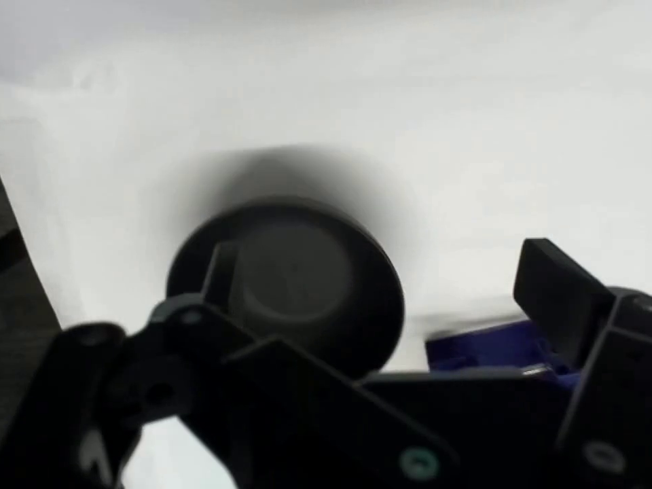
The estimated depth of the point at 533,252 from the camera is 0.157 meters.
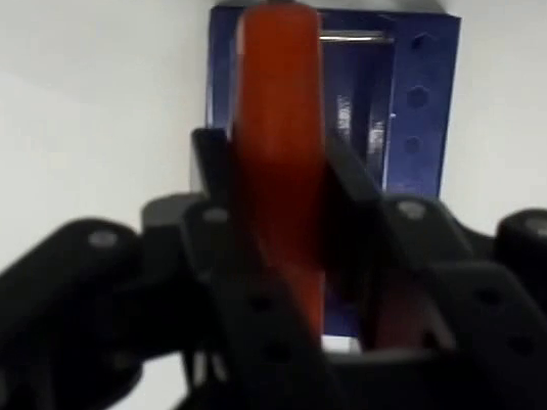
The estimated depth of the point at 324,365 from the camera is 0.089 meters.
